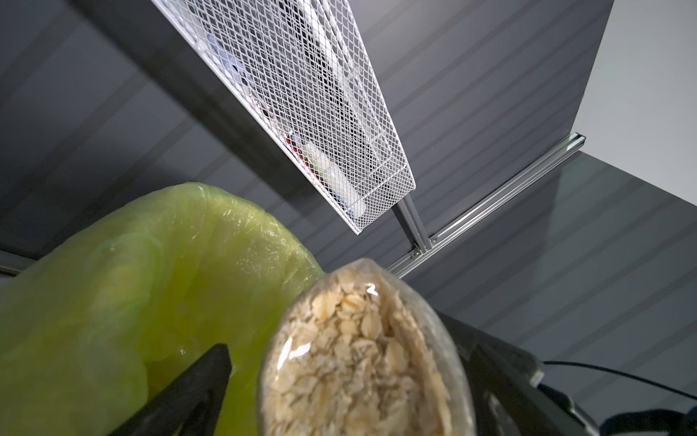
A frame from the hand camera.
Operator: Looking at this photo, what's the depth of the surface at (459, 265)? (Unit: cm)
Robot: 66.6
Operator: Tell me the distance from the viewpoint to the surface at (632, 171). (Unit: cm)
Robot: 58.4
Operator: Is the surface at (607, 208) less than 30 centimeters out from the lens?
Robot: no
Operator: Is distance camera to the surface at (390, 62) smaller than 60 centimeters?
Robot: yes
Operator: Tell me the distance from the camera to the surface at (551, 375). (Unit: cm)
Robot: 48.7
Operator: Between the surface at (193, 157) and the surface at (461, 62), what's closest to the camera?
Robot: surface at (193, 157)
Operator: distance the surface at (459, 265) and the surface at (193, 157)
(Unit: cm)
Robot: 64.3
